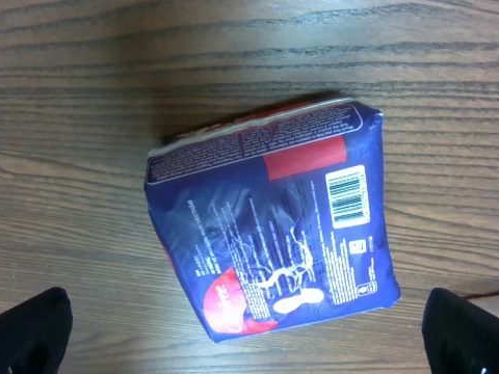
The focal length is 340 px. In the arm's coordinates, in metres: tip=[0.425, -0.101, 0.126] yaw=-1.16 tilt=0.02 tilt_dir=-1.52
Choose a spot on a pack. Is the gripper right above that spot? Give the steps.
Pack: at (263, 185)
Going straight down, the gripper lands at: (235, 189)
Offset right in the picture ≈ 0.013 m
Offset up in the picture ≈ 0.003 m
Picture right, in the arm's axes = (cos(yaw), sin(yaw)) = (cos(-1.16), sin(-1.16)) = (0.399, -0.917)
Picture up, in the arm's axes = (-sin(yaw), cos(yaw)) = (0.917, 0.399)
Move = offset right * picture right + offset up * picture up = 0.013 * (0.399, -0.917) + 0.003 * (0.917, 0.399) = (0.008, -0.011) m
Target = tip + move = (0.425, -0.101) + (0.008, -0.011) = (0.433, -0.112) m
Distance to move = sqrt(0.008^2 + (-0.011)^2) = 0.014 m
Lined up (within 0.02 m)? 0.014 < 0.02, so yes
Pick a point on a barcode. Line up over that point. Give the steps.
Barcode: at (346, 181)
Going straight down, the gripper lands at: (235, 189)
Offset right in the picture ≈ 0.053 m
Offset up in the picture ≈ 0.005 m
Picture right, in the arm's axes = (cos(yaw), sin(yaw)) = (cos(-1.16), sin(-1.16)) = (0.399, -0.917)
Picture up, in the arm's axes = (-sin(yaw), cos(yaw)) = (0.917, 0.399)
Move = offset right * picture right + offset up * picture up = 0.053 * (0.399, -0.917) + 0.005 * (0.917, 0.399) = (0.026, -0.047) m
Target = tip + move = (0.425, -0.101) + (0.026, -0.047) = (0.451, -0.148) m
Distance to move = sqrt(0.026^2 + (-0.047)^2) = 0.054 m
Lined up to begin with (within 0.02 m)? 0.054 >= 0.02, so no
